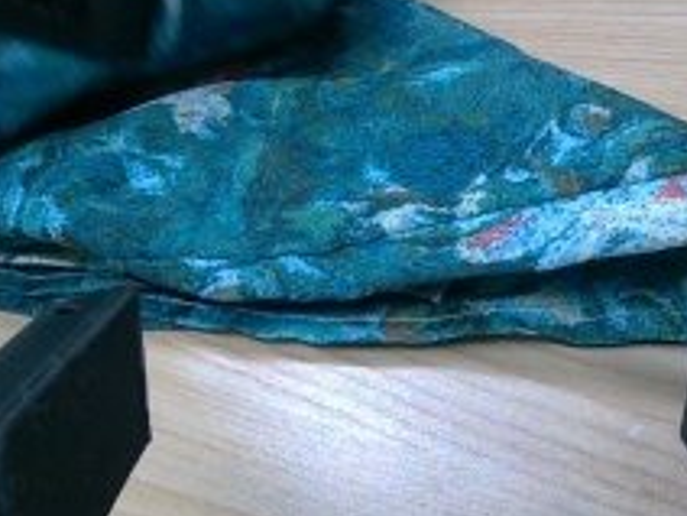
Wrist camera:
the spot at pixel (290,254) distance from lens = 15 centimetres.
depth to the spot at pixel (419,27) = 20 centimetres.
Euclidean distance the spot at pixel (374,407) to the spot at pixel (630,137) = 7 centimetres.
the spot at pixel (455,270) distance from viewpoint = 14 centimetres.
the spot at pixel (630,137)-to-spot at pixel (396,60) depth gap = 6 centimetres.
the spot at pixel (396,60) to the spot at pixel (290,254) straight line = 7 centimetres.
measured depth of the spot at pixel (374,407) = 14 centimetres.
